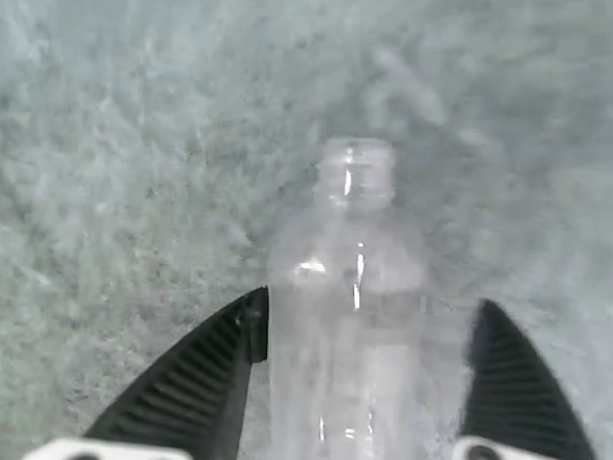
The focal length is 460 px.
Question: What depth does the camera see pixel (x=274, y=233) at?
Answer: 14.1 centimeters.

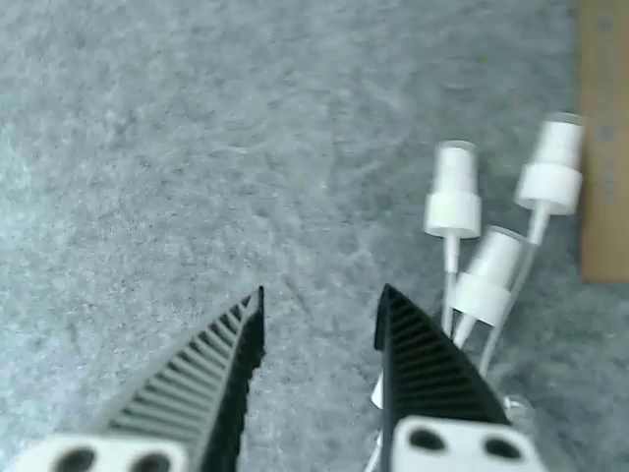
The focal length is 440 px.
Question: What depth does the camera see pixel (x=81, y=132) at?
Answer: 28.1 centimeters.

